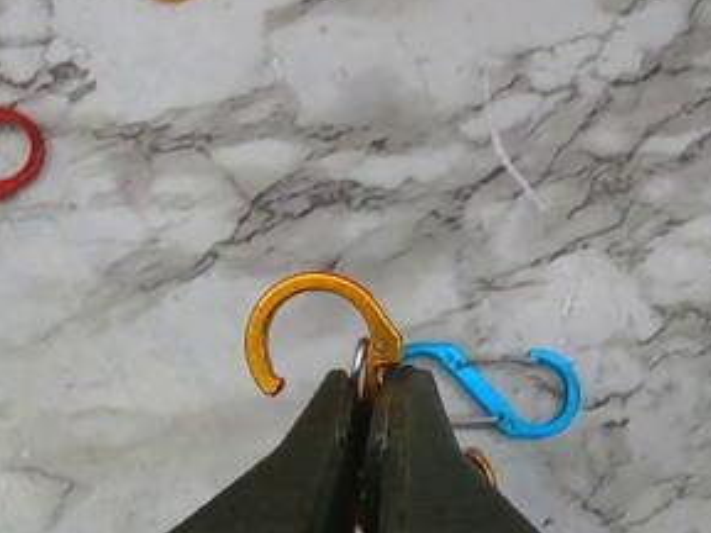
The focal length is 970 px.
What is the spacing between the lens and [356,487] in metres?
0.10

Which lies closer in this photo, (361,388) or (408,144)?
(361,388)

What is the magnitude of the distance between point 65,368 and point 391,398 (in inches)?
5.59

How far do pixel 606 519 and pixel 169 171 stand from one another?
145 millimetres

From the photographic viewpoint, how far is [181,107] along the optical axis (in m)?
0.26

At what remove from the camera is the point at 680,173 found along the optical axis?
26.4 cm

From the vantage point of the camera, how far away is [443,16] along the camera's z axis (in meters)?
0.27

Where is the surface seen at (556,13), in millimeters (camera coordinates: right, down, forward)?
(57, -72, 272)

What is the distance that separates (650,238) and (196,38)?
0.14 meters

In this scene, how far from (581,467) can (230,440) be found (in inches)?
3.53

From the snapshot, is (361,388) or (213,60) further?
(213,60)

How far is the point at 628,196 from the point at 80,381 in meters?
0.15

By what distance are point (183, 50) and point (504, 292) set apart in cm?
10.8

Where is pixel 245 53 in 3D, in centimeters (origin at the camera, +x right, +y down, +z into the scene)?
(-2.9, -5.8, 26.5)

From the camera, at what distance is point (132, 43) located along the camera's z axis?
0.868 feet

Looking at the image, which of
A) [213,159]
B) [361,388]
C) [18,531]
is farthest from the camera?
[213,159]

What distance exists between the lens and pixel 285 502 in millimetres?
92

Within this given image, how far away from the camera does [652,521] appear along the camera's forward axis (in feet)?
0.80

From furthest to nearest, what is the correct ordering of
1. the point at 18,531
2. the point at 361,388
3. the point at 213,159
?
the point at 213,159, the point at 18,531, the point at 361,388

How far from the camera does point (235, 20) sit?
0.876ft

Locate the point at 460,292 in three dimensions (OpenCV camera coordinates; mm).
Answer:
(28, 7, 254)

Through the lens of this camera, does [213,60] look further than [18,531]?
Yes

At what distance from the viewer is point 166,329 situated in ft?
0.82
